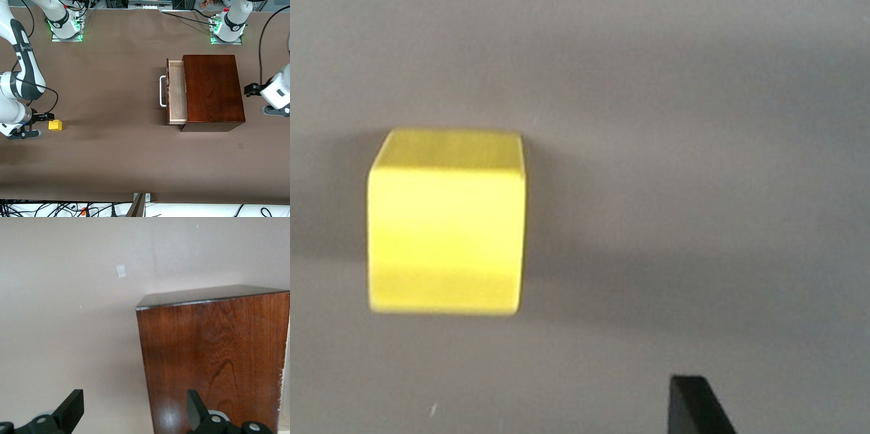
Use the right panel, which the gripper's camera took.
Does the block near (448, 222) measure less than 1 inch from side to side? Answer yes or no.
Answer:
no
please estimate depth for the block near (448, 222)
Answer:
I'd estimate 22.9 centimetres.
